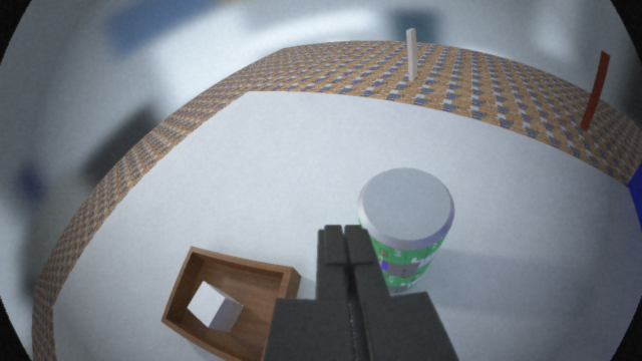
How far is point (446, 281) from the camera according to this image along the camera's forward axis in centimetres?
18.2

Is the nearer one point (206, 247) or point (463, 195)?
point (463, 195)

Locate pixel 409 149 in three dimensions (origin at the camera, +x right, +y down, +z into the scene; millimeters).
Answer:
(149, -51, 332)

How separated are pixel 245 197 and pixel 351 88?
197.8 centimetres

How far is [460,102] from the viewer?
4.872ft

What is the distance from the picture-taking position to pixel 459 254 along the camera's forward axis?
19.8 cm

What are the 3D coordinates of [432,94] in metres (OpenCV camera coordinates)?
(1.024, -0.785, 1.649)

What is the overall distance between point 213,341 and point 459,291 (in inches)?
11.25

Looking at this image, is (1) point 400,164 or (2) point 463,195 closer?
(2) point 463,195

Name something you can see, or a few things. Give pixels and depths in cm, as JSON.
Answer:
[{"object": "tray", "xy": [240, 289], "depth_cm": 22.5}, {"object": "block", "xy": [215, 308], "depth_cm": 17.3}, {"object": "can", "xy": [405, 222], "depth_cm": 11.6}]

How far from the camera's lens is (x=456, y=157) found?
0.972 feet

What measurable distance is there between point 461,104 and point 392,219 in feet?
6.24

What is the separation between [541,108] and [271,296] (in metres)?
2.65

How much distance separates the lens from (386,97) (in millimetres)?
1738

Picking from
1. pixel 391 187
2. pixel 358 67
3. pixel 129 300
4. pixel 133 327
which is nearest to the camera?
pixel 391 187

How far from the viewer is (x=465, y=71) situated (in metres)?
1.96

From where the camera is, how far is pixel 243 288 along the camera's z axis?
22.5 centimetres

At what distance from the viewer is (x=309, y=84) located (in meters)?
2.34
